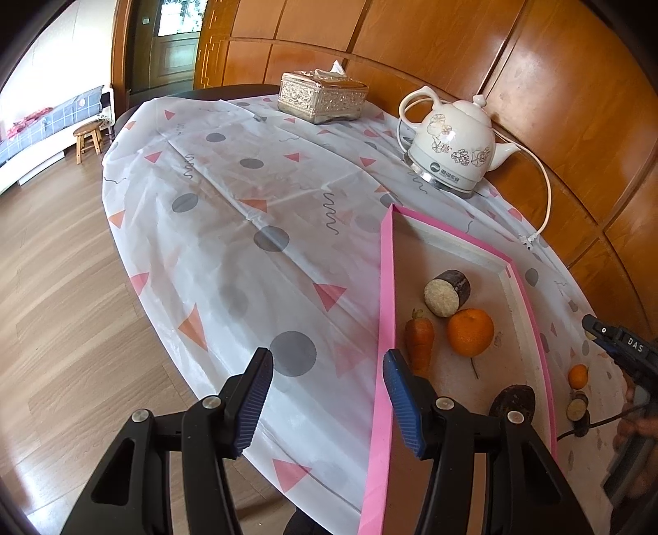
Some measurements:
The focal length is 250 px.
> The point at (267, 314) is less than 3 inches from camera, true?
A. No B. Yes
A
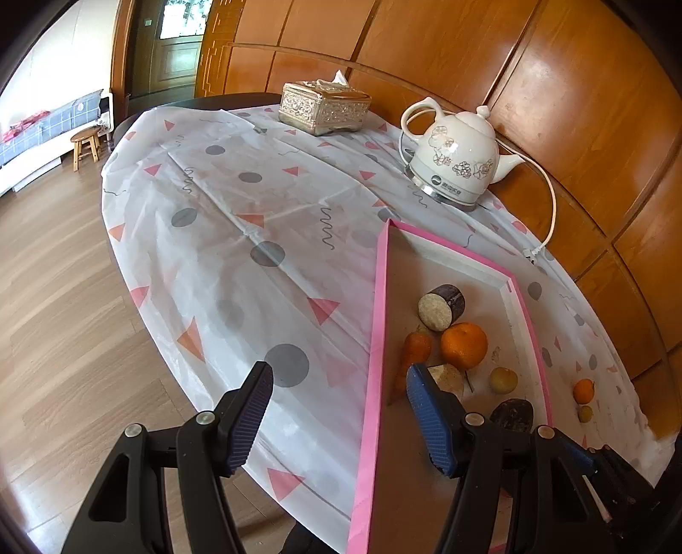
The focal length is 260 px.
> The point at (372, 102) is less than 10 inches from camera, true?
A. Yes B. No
B
